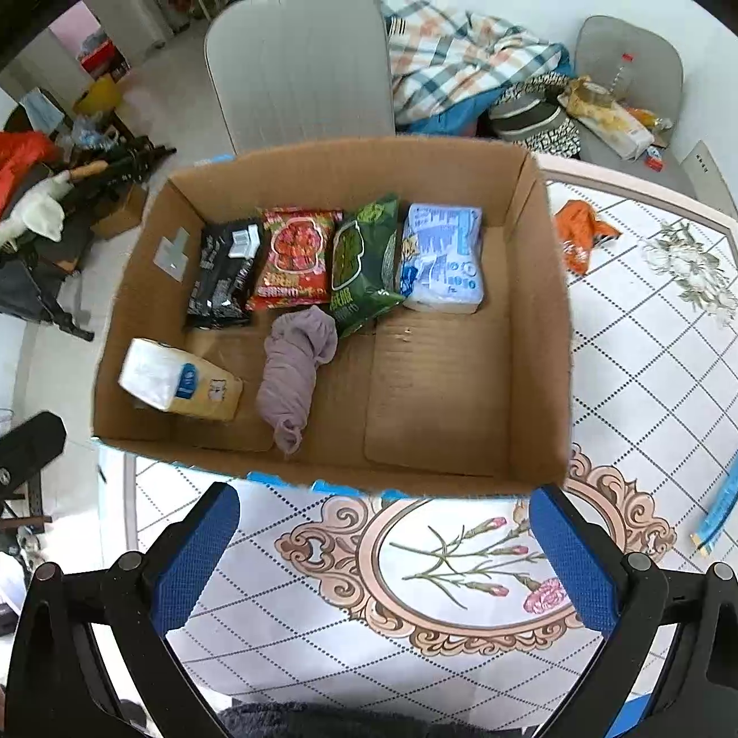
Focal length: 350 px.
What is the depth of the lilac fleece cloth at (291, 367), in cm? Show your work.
Physical size ≈ 10.1 cm
Endpoints: (270, 425), (315, 306)
Apparent size = √((315 - 270)² + (425 - 306)²) = 127 px
Distance from the camera = focal length × physical size / apparent size = 350 × 10.1 / 127 = 27.8 cm
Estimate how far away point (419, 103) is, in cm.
61.7
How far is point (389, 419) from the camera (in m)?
0.293
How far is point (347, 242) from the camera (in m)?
0.274
